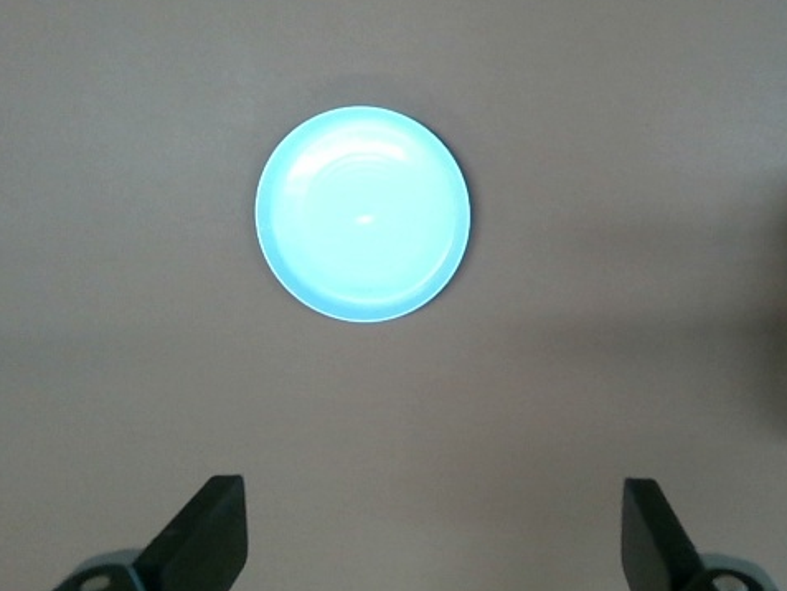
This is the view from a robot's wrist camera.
Side to side, the width of the empty light-blue plate is about 19 cm.
